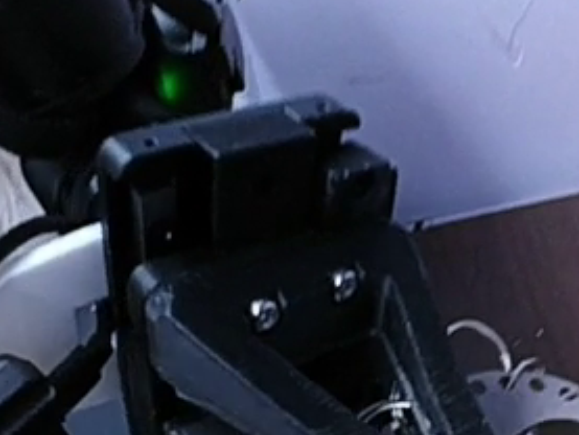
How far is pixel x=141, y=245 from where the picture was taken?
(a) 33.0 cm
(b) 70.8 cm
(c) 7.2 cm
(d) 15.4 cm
d
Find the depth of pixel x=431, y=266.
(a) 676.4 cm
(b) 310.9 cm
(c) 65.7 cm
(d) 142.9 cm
c
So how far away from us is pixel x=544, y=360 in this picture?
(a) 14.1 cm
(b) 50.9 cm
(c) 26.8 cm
b
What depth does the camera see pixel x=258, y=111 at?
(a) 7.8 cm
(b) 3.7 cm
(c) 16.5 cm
c
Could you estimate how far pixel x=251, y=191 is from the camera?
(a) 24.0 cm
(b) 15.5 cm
b
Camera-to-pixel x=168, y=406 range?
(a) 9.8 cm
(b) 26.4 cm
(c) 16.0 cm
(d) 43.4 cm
c
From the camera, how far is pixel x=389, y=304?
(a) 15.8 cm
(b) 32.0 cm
a
